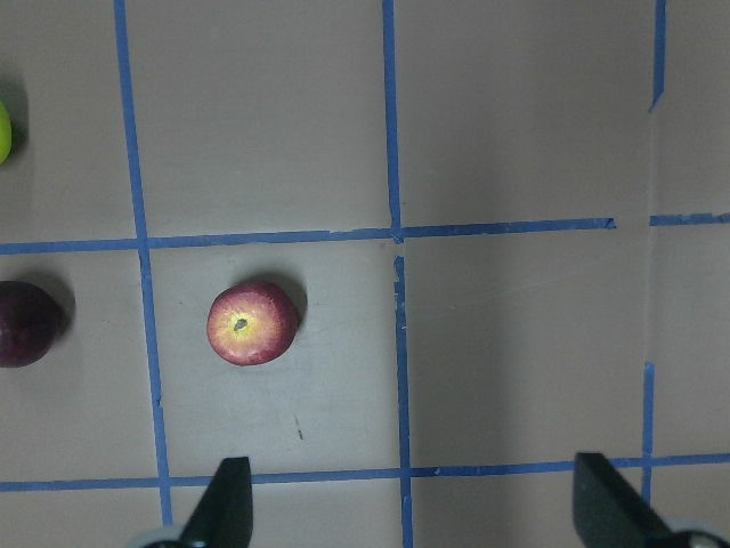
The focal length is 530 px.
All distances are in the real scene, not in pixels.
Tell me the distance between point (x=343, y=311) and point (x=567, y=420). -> about 9.6 inches
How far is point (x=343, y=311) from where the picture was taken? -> about 19.9 inches
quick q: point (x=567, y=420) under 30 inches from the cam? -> yes
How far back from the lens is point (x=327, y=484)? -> about 20.7 inches
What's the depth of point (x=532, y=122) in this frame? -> about 19.0 inches
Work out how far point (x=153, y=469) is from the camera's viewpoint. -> about 20.7 inches
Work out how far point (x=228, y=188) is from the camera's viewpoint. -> about 19.3 inches
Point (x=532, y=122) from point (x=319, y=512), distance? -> about 16.8 inches
